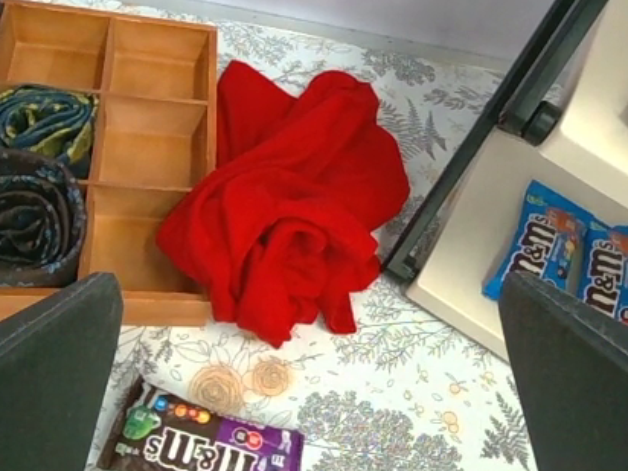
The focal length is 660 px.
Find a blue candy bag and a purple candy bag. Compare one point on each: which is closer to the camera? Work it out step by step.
Blue candy bag: pixel (546, 241), depth ≈ 55.2 cm
Purple candy bag: pixel (179, 444), depth ≈ 42.0 cm
Comparison: 42.0 < 55.2
Answer: purple candy bag
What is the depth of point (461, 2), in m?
0.676
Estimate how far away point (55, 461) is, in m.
0.110
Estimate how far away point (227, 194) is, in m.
0.431
